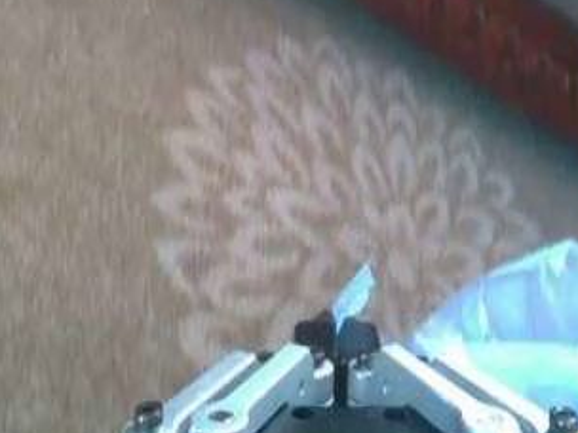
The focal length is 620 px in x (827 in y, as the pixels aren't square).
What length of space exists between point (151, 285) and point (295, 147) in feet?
0.622

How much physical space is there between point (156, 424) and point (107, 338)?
0.295m

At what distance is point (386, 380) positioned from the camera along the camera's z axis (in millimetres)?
155

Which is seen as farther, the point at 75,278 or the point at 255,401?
the point at 75,278

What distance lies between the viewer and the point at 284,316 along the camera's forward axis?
0.482 meters

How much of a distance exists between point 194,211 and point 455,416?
373 millimetres

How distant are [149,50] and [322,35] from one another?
0.701 ft

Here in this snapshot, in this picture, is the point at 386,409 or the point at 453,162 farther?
the point at 453,162

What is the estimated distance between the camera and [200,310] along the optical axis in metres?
0.449

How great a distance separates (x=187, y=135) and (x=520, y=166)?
1.389 ft

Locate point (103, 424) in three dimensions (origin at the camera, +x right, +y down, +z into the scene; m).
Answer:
(-0.111, 0.092, 0.385)

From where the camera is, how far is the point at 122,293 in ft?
1.407

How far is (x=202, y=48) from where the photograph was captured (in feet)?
1.902

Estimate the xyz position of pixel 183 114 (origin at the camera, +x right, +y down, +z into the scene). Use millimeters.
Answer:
(-90, -67, 530)

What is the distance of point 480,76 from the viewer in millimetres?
614

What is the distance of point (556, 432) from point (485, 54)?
518 mm

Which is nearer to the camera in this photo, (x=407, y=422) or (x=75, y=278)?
(x=407, y=422)

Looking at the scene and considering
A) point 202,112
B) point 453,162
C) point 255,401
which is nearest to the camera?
point 255,401

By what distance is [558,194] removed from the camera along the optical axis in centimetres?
74.6

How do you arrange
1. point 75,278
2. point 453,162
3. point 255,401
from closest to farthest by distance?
point 255,401, point 75,278, point 453,162

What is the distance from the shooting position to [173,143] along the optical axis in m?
0.509

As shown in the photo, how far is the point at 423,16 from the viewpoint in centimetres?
58.1

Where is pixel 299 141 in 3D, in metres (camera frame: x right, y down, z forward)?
(0.010, -0.054, 0.581)
